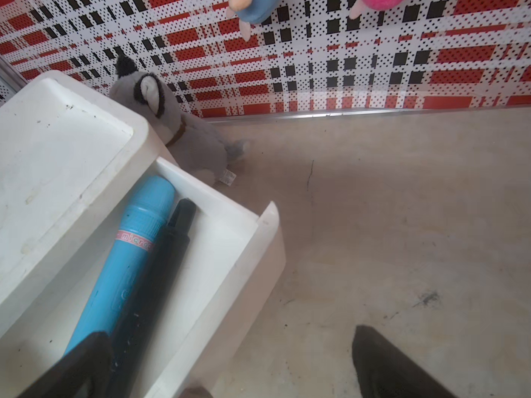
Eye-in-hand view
[request] To center the gripper on the grey husky plush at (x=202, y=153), go left or right?
[reply] Left
[request] What is the depth gap between the gripper fingertips and the grey husky plush, along the approach direction only, in m?
[reply] 0.394 m
